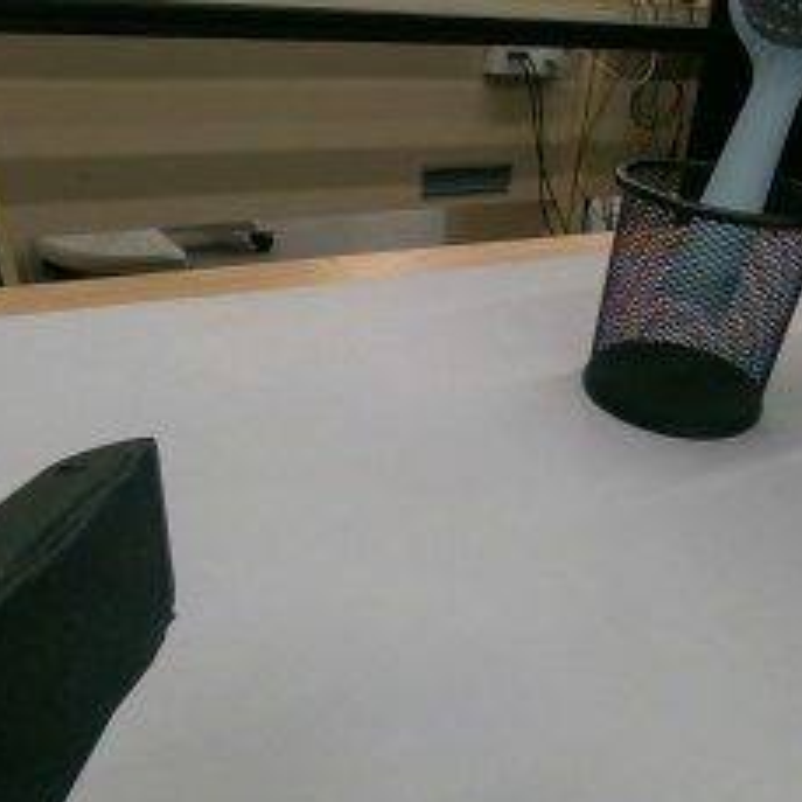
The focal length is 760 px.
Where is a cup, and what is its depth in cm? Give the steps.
Position in the image: (705, 271)
Edge pixels: (674, 436), (721, 213)
Size in pixels = sqrt((721 - 674)^2 + (436 - 213)^2) = 228 px
Real size: about 9.5 cm
Depth = focal length * real size / size in pixels = 760 * 9.5 / 228 = 31.7 cm
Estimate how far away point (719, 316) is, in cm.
29.8
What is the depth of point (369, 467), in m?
0.289
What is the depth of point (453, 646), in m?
0.216
